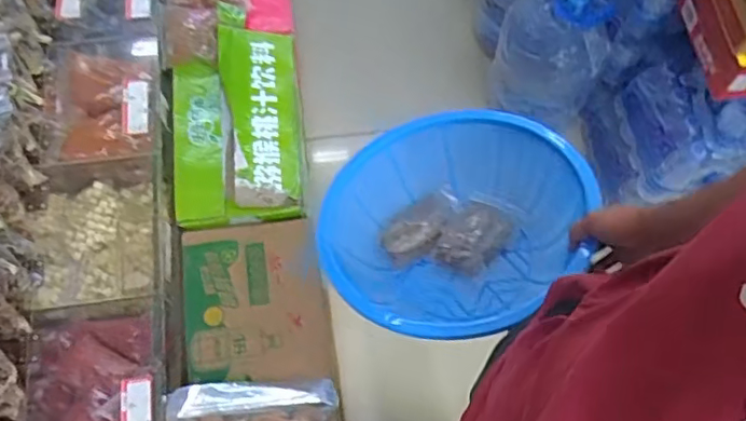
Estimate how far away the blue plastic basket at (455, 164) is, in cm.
85.3
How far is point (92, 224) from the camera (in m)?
0.830
